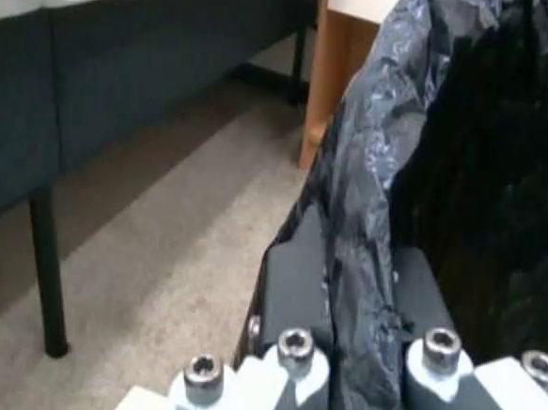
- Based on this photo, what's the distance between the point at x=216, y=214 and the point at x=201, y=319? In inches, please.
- 9.3in
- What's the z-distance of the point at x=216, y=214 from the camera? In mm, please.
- 870mm
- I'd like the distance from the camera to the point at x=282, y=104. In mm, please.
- 1362mm
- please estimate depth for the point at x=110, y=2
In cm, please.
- 50.6cm
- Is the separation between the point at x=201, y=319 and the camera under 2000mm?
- Yes
